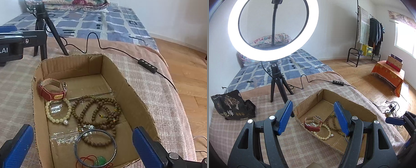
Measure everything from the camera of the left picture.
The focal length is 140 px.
**Question:** Do you think the surface at <0, 98> or the surface at <114, 51> is closer to the camera? Reply in plain English.
**Answer:** In this photo, of the surface at <0, 98> and the surface at <114, 51>, the one closer to the camera is the surface at <0, 98>.

**Question:** the depth at the surface at <121, 126>? Reply in plain English.
**Answer:** The camera is separated from the surface at <121, 126> by 26.0 cm.

**Question:** Is the surface at <137, 3> farther from the camera than the surface at <149, 49>?
**Answer:** yes

**Question:** Does the surface at <66, 36> lie beyond 140 cm of the camera?
**Answer:** no

**Question:** Please compute the straight-line distance between the surface at <66, 36> and the surface at <0, 98>. Reply in plain English.
**Answer:** The surface at <66, 36> and the surface at <0, 98> are 41.3 cm apart.

**Question:** Estimate how far from the lens the surface at <101, 100> is. Reply in plain English.
**Answer:** From where the picture was taken, the surface at <101, 100> is about 30.3 cm away.

